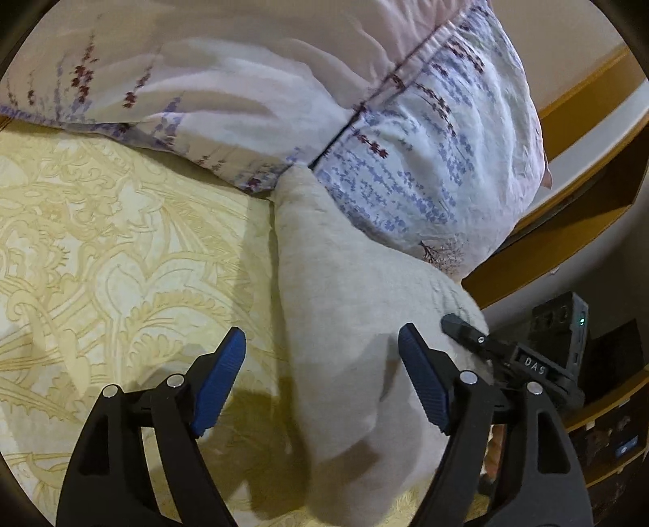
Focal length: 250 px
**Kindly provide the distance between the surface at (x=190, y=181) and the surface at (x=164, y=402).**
Approximately 6.8 in.

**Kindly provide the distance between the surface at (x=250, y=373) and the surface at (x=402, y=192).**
Approximately 8.7 in.

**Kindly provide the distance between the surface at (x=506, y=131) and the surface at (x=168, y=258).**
Approximately 15.3 in.

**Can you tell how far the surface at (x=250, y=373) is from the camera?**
Depth: 5.6 in.

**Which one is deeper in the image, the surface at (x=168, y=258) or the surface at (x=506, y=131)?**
Probably the surface at (x=506, y=131).

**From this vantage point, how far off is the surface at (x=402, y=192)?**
Its depth is about 9.8 in.

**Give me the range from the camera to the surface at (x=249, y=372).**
It's roughly 5.6 in from the lens.

